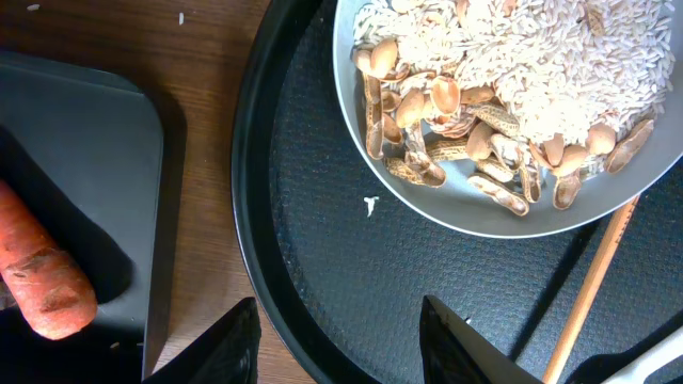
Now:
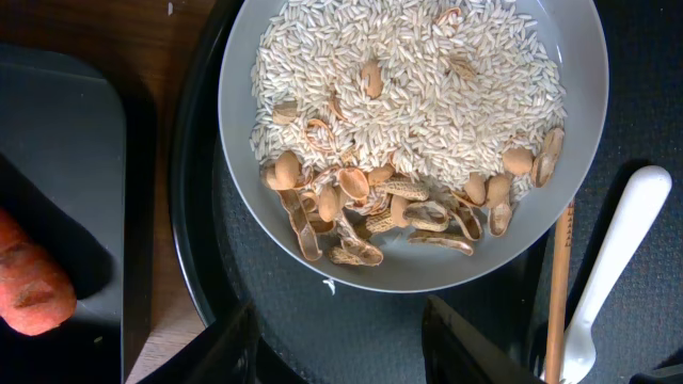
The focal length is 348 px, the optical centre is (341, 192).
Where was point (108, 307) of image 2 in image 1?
[127, 313]
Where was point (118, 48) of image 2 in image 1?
[143, 60]
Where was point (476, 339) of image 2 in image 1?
on the gripper
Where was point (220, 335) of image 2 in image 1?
on the gripper
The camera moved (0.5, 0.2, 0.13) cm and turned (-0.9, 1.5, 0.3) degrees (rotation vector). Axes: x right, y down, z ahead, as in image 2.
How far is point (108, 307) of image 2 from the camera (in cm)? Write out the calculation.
Same point in image 1: (127, 313)
Lens distortion: small
With the camera's turn undone = (127, 313) rotated by (0.9, -1.5, -0.3) degrees = (116, 310)
Shift in x = 116 - 108 = 8 px, too small to triangulate
Depth ≈ 21.9 cm
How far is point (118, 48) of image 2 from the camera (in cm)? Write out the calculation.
Same point in image 1: (143, 60)
Lens distortion: small
With the camera's turn undone = (143, 60) rotated by (0.9, -1.5, -0.3) degrees = (129, 53)
Shift in x = 129 - 118 = 11 px
Pixels from centre = 129 - 341 = -212 px
Depth = (focal length · move right - pixels from centre · move ahead) / shift = (348 · 0.5 - (-212) · 0.13) / 11 = (174 - (-27.56)) / 11 = 201.56 / 11 = 18.3 cm
